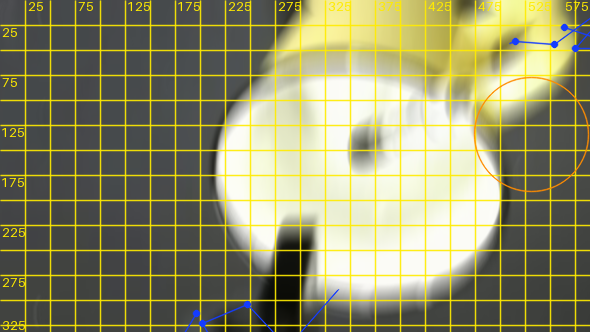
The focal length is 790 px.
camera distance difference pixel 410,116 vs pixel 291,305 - 106 millimeters
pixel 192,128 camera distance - 367 millimeters
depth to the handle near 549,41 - 238 millimeters
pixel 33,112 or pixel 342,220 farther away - Pixel 33,112
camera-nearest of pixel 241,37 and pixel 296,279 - Pixel 296,279
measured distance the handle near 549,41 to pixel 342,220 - 111 millimeters
